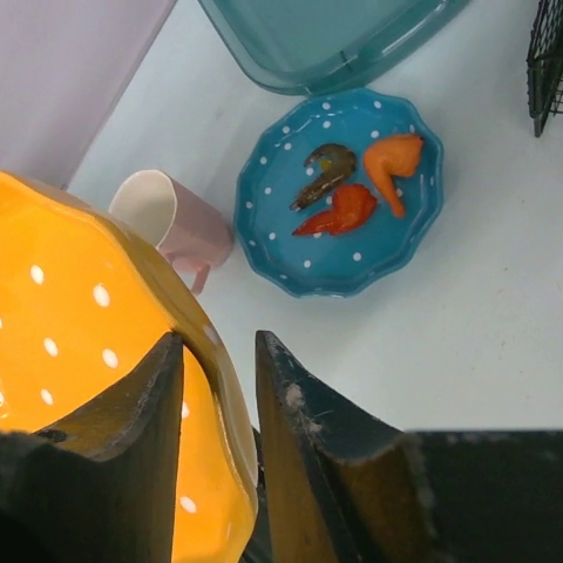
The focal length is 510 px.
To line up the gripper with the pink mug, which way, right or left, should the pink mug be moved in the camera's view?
Right.
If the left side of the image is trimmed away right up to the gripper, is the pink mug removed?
Yes.
